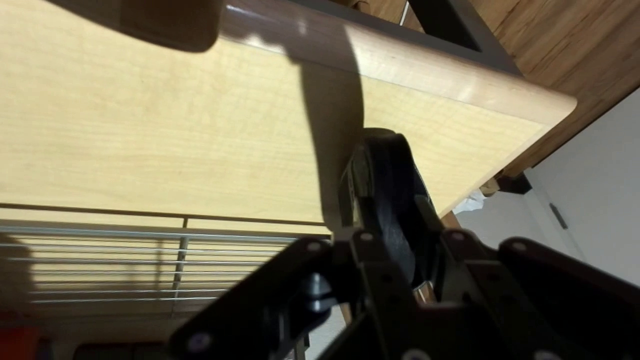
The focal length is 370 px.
Operator: Between the point at [571, 223] and the point at [273, 180], how far is it in centimeters? Digits only.
Robot: 181.9
Operator: Between the point at [435, 283] and the point at [625, 16], how far is it in centimeters? Digits only.
Robot: 166.4
Operator: Between the point at [144, 233] and the point at [394, 36], how far is it in centimeters? Digits only.
Robot: 32.1
Operator: Distance of the point at [144, 233] from the lens in centimeters? Digits only.
Robot: 39.7
